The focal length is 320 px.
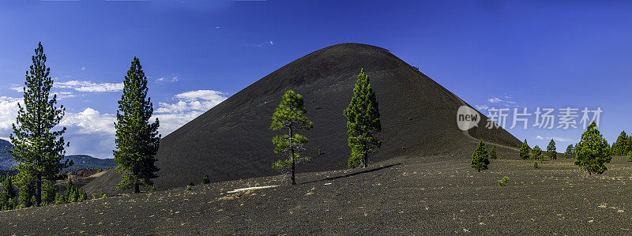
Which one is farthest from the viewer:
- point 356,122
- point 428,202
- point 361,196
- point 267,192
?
point 356,122

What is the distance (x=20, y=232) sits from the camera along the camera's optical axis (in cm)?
1756

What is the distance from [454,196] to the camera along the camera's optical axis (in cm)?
1733

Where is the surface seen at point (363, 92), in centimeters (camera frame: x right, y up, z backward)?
(634, 335, -4209)

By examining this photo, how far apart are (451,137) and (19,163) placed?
72.8 metres

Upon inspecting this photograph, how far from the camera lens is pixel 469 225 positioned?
38.5 feet

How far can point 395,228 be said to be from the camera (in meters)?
12.1

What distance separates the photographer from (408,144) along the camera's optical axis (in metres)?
72.1

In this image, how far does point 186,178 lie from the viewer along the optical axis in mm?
70625

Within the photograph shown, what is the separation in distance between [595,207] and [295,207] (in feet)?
44.8

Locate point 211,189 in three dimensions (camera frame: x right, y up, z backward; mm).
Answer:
(-10396, -7061, -31531)

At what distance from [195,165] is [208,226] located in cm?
6629

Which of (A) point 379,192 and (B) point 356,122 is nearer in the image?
(A) point 379,192

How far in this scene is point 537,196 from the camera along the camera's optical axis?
16.1 m

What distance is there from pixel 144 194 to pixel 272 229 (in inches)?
972

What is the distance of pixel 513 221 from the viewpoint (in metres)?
11.9

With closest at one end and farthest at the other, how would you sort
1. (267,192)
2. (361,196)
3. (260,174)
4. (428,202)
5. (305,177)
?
1. (428,202)
2. (361,196)
3. (267,192)
4. (305,177)
5. (260,174)

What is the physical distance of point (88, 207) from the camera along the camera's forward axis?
25.6m

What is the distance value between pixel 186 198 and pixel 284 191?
8248 mm

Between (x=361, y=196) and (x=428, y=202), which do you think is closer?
(x=428, y=202)

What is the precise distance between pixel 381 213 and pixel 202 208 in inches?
464

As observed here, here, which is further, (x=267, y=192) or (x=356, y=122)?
(x=356, y=122)

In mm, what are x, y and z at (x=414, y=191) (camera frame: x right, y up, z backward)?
(6060, -4527, -19562)
